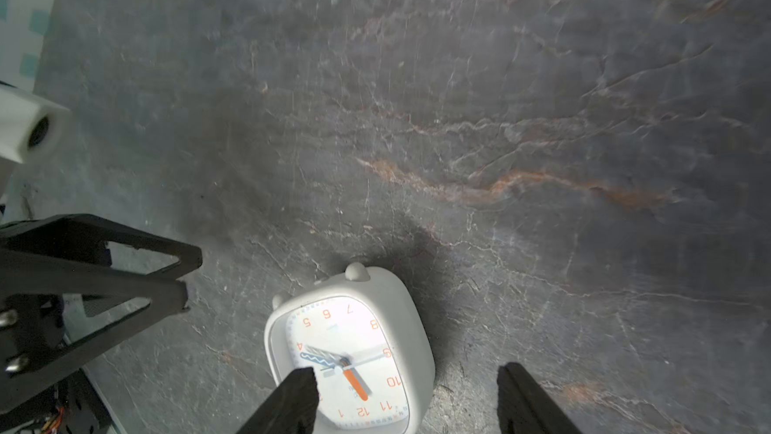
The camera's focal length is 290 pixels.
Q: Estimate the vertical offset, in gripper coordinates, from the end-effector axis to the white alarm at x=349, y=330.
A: 4.2 centimetres down
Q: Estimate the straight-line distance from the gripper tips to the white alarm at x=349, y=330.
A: 8.5 centimetres
